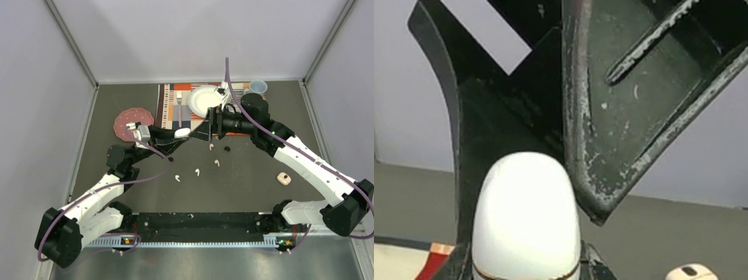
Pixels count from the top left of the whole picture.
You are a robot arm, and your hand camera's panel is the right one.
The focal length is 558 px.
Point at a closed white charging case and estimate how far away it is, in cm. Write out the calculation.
Pixel: (525, 257)
Endpoints: (472, 265), (579, 265)
Span in the image = 579 - 472 = 107 px
Actual span ~ 2.4 cm
Depth = focal length * actual span / span in the image = 558 * 2.4 / 107 = 12.5 cm
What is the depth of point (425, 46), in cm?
25.0
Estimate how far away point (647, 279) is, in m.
0.635
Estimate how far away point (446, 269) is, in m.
0.125
